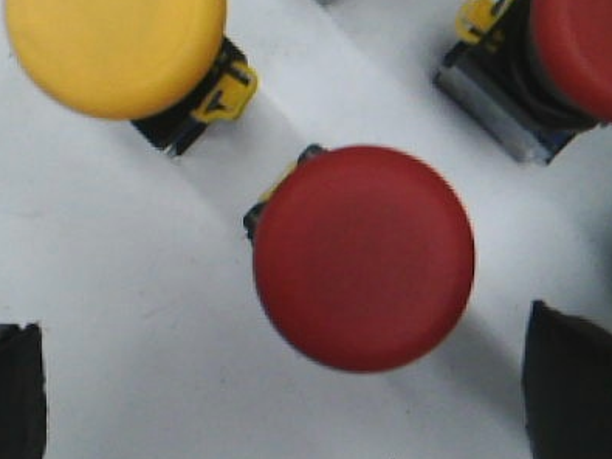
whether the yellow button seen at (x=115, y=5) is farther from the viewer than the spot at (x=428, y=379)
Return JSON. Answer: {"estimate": false}
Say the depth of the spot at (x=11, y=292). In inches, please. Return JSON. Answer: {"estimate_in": 7.9}
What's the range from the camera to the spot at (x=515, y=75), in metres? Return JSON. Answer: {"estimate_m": 0.163}
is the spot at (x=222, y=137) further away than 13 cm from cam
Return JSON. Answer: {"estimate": true}
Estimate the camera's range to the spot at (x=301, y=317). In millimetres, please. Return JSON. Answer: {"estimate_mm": 130}
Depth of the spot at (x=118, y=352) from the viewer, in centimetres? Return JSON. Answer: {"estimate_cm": 20.3}
